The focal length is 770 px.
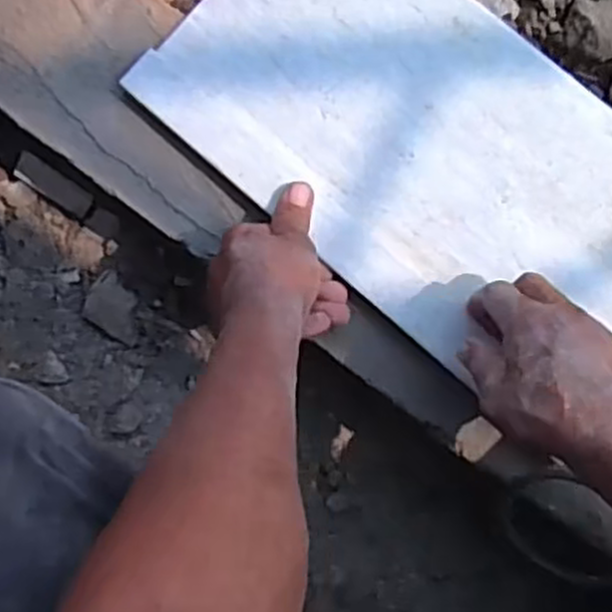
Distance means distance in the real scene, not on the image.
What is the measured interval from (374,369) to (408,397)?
3.0 cm

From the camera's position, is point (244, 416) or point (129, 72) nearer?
point (244, 416)

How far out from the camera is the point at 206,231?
558 mm

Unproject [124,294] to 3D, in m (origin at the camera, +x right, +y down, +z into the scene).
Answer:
(-0.148, -0.011, 0.651)

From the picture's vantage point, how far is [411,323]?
52.3cm

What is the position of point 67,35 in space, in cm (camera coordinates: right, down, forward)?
(-17.2, -19.7, 55.6)

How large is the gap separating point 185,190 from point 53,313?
0.601ft

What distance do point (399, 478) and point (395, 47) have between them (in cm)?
34.5

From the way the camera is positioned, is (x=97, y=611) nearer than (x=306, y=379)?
Yes

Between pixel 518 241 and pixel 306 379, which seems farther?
pixel 306 379

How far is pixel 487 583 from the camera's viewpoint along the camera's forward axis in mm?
634

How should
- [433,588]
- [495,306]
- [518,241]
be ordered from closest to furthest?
[495,306] < [518,241] < [433,588]

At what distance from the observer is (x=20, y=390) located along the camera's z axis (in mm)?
377

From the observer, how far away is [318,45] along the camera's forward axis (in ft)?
1.747

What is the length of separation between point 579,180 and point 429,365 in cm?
16.4

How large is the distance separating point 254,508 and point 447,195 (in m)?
0.281

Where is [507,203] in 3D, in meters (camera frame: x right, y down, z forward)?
(0.140, -0.070, 0.518)

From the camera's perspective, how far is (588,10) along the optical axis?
0.588 metres

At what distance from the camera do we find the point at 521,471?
0.531 meters

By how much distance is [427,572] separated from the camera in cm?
64.4

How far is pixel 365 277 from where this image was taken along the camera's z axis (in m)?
0.524

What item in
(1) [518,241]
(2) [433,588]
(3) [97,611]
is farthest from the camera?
(2) [433,588]

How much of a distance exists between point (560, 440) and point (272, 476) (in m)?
0.155
